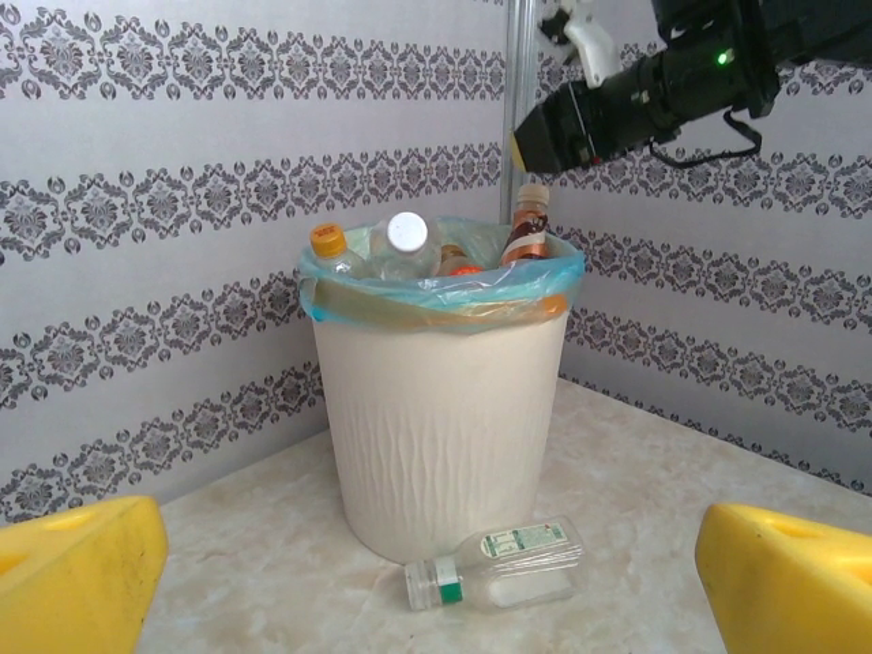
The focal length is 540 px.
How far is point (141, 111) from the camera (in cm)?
51.5
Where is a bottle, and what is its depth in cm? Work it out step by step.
Location: (522, 566)
Opposite edges: (408, 588), (583, 552)
Apparent size = √((583 − 408)² + (588 − 552)²) = 179 px
Physical size ≈ 15.9 cm
Depth = focal length × physical size / apparent size = 540 × 15.9 / 179 = 48.0 cm
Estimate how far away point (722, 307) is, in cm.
75.3
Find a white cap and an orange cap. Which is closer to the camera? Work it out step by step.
White cap: pixel (406, 228), depth ≈ 41.7 cm
Orange cap: pixel (329, 237), depth ≈ 46.6 cm
Compare the depths: 41.7 < 46.6
Answer: white cap
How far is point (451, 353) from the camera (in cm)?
41.8
